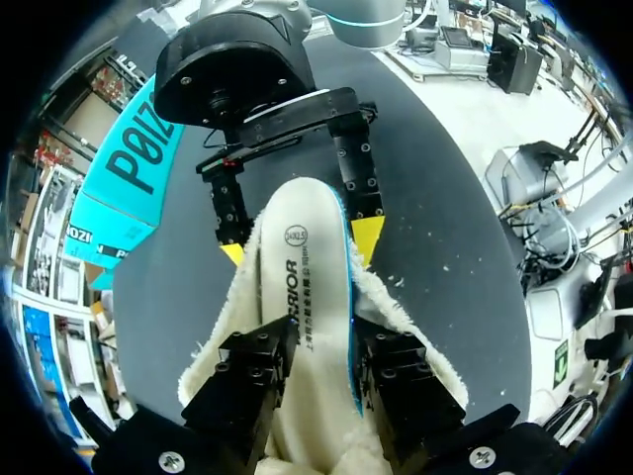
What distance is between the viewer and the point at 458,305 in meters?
0.128

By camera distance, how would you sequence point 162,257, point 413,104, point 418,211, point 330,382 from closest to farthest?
point 330,382, point 418,211, point 413,104, point 162,257

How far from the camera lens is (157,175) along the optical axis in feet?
0.840

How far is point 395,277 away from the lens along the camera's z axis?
0.479 feet

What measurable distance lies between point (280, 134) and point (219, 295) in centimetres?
15.5

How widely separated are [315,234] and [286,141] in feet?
0.214

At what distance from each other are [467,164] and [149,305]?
0.416 meters

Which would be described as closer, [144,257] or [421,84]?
[144,257]

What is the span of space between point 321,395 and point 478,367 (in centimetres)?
12.4

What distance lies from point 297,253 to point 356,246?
3.5 centimetres

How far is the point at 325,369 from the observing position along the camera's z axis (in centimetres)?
9.5

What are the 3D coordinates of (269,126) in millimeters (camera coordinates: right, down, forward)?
(-31, -68, 105)

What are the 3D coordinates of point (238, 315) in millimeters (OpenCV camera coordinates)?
(-47, 40, 107)

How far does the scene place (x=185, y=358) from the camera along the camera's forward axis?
0.174m

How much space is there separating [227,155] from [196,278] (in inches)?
5.40

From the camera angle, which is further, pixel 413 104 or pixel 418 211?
pixel 413 104

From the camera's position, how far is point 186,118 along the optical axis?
0.080m

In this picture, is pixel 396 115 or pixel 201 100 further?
pixel 396 115

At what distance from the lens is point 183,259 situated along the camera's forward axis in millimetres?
207

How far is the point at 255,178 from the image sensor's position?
20.6 centimetres

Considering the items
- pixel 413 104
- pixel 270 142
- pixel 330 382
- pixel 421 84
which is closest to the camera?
pixel 330 382

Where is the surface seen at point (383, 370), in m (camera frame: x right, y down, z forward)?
(0.023, 0.047, 0.065)

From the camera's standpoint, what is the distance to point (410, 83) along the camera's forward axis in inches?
44.05
